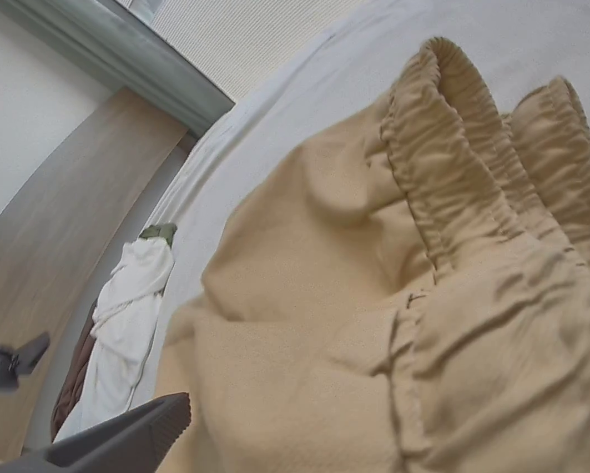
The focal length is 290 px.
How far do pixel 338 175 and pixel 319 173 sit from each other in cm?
1.1

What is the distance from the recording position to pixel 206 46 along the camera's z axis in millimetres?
1151

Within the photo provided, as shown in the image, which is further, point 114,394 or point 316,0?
point 316,0

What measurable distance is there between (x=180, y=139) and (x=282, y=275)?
140.2 centimetres

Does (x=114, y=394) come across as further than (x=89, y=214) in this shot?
No

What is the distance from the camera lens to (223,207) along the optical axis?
40.2cm

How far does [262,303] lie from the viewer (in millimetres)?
129

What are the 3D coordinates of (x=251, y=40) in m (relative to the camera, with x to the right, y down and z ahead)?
(-0.198, -0.827, 1.092)

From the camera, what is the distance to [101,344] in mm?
354

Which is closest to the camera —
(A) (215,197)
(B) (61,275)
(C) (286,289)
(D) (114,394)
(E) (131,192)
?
(C) (286,289)

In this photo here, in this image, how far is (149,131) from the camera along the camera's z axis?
122.1 cm

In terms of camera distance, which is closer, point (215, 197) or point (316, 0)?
point (215, 197)

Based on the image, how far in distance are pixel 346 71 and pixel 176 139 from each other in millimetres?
1158

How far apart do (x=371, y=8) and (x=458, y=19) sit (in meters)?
0.453

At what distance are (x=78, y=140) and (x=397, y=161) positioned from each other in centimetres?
133.4

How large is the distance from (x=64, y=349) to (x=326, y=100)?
1.033 metres

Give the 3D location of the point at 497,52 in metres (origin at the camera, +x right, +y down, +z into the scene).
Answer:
(0.141, -0.135, 0.156)

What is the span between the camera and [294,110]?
42.6 cm

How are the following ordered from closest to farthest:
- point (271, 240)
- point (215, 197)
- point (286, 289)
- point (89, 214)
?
point (286, 289)
point (271, 240)
point (215, 197)
point (89, 214)

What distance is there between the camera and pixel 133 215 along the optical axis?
3.592 feet

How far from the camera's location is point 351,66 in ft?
1.187

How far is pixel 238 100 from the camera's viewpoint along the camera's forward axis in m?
1.302

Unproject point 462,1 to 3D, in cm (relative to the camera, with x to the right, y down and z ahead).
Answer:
(18.8, -28.0, 24.8)
